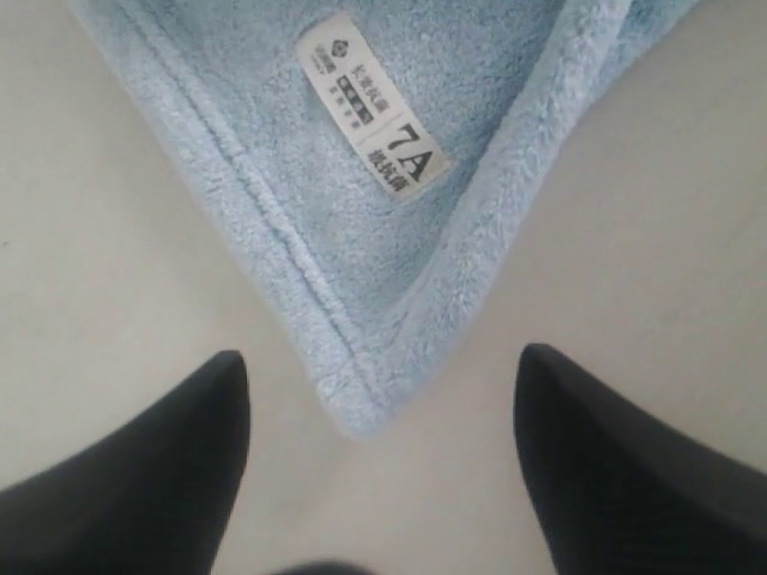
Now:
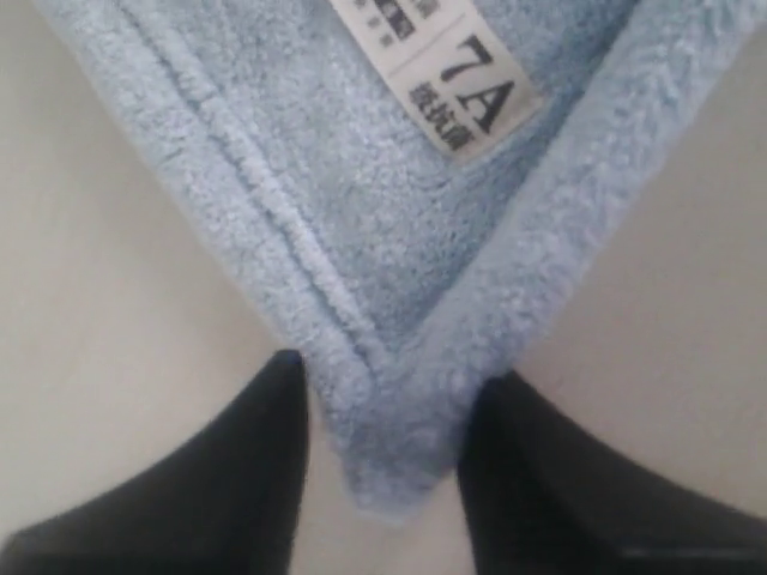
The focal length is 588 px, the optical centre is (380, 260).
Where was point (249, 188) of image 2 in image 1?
[263, 213]
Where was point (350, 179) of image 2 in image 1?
[329, 207]
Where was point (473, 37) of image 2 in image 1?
[408, 125]
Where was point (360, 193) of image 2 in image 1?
[335, 217]
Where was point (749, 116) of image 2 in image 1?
[573, 174]
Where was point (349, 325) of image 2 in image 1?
[326, 304]
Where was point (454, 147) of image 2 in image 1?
[396, 189]
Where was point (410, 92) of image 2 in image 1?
[369, 155]
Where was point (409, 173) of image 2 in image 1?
[367, 204]
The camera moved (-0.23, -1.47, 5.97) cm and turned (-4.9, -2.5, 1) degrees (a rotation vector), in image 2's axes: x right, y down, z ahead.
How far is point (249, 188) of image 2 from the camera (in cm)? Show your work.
Same point in image 1: (263, 213)
Lens distortion: small
With the camera's turn undone = (263, 213) rotated by (4.9, 2.5, -1) degrees = (287, 164)
Shift in x = 287 − 249 = 38 px
Pixels from centre = 287 − 380 = -93 px
Depth = (focal length × move right − pixels from centre × move ahead) / shift = (588 × (-0.23) − (-93) × 5.97) / 38 = (-135.24 − (-555.21)) / 38 = 419.97 / 38 = 11.1 cm
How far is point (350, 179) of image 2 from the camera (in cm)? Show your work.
Same point in image 1: (329, 207)
Lens distortion: small
With the camera's turn undone = (329, 207) rotated by (4.9, 2.5, -1) degrees = (353, 157)
Shift in y = 157 − 179 = -22 px
Pixels from centre = 157 − 260 = -103 px
Depth = (focal length × move down − pixels from centre × move ahead) / shift = (588 × (-1.47) − (-103) × 5.97) / (-22) = (-864.36 − (-614.91)) / (-22) = -249.45 / (-22) = 11.3 cm
